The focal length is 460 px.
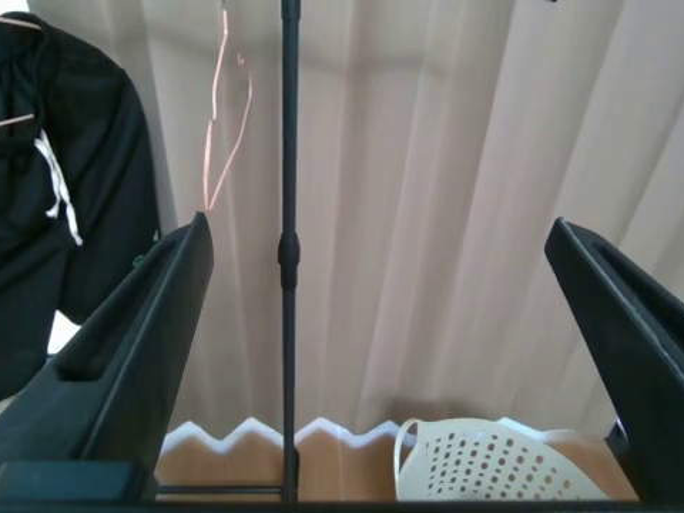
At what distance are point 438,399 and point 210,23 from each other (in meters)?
1.023

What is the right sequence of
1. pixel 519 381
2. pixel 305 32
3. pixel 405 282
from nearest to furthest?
pixel 305 32 → pixel 405 282 → pixel 519 381

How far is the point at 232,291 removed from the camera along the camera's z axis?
1.065 metres

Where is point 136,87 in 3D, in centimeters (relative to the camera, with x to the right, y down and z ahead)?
(-35.3, -29.0, 78.8)

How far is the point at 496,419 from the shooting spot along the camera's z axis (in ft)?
4.392

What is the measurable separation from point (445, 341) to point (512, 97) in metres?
0.583

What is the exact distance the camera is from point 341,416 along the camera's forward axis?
1.288 m

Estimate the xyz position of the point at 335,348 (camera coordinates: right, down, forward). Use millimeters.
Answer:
(-14, 235, 1175)

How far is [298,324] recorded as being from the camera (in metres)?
1.096

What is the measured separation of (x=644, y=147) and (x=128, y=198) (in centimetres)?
94.9

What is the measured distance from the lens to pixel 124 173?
741 millimetres

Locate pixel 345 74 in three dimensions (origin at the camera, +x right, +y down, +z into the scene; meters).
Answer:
(0.007, -0.318, 0.802)

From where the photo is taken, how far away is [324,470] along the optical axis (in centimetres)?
124.7

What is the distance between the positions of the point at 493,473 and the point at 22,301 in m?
1.050

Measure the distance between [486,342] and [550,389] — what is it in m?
0.304

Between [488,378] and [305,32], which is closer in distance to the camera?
[305,32]

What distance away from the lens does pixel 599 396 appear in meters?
1.311

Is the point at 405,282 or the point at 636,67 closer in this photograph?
the point at 636,67

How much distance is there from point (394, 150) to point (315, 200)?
18.7cm

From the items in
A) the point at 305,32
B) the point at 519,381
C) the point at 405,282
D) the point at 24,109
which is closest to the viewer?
the point at 24,109

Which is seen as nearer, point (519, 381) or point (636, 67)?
point (636, 67)

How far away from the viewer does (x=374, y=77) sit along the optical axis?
0.793 m

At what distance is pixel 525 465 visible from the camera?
1.044 meters
